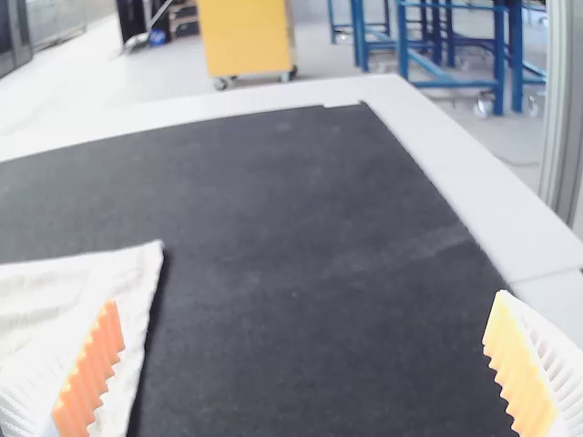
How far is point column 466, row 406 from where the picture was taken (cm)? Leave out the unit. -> 30.3
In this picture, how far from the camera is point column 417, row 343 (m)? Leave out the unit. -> 0.364
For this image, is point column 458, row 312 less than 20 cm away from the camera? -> No
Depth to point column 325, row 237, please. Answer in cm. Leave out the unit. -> 50.9
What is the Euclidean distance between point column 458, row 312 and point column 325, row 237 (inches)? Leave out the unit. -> 6.7
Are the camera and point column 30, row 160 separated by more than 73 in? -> No
